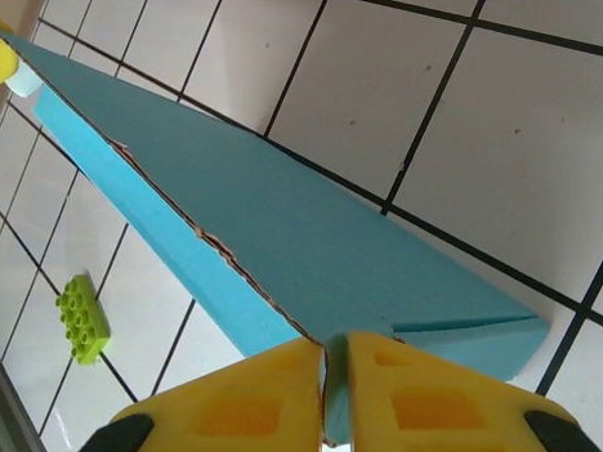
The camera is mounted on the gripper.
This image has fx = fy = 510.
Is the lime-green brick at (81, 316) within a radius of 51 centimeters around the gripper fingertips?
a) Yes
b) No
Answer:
a) Yes
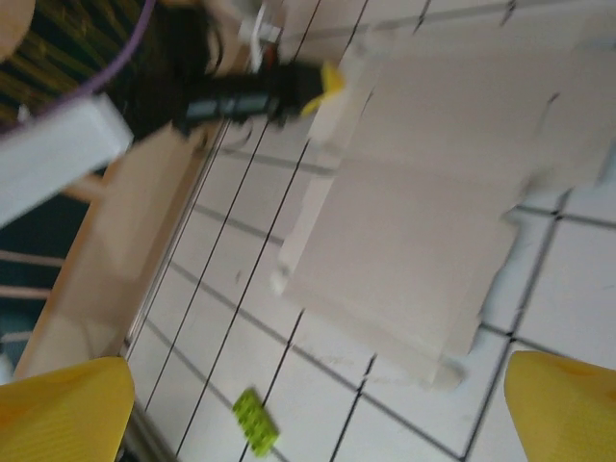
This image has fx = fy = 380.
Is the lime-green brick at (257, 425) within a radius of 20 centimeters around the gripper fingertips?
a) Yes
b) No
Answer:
b) No
